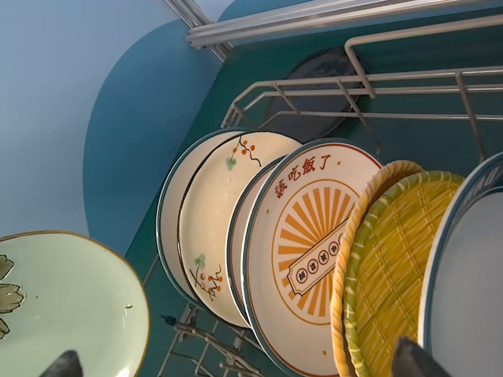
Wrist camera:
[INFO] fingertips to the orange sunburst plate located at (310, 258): 23.9 cm
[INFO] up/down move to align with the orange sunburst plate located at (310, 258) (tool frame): down: 12.7 cm
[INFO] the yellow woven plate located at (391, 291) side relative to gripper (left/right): right
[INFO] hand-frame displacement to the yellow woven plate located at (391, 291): right: 12.3 cm; down: 10.8 cm; forward: 13.0 cm
